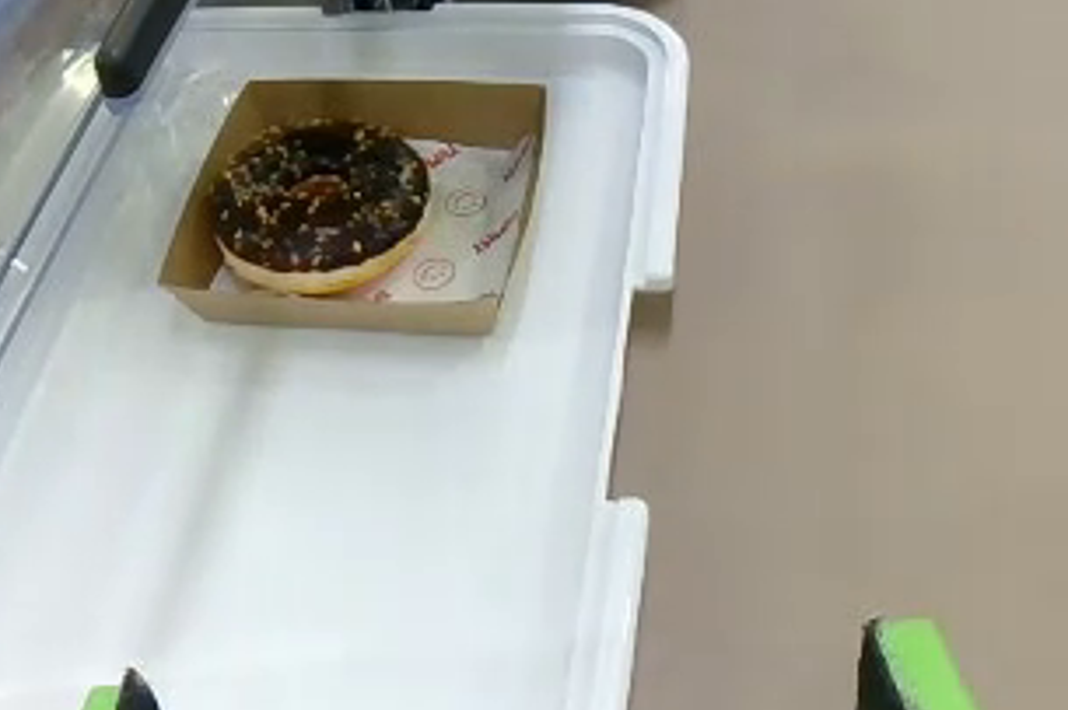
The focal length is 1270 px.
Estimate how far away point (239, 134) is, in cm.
56.7
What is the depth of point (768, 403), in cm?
46.2
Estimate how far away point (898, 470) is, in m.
0.434
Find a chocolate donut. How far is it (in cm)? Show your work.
Pixel: (323, 197)
Endpoints: (215, 206), (425, 206)
Size in pixels = 425 - 215 = 210 px
Real size ≈ 8.9 cm
Distance from the camera = focal length · real size / size in pixels = 1270 · 8.9 / 210 = 53.8 cm
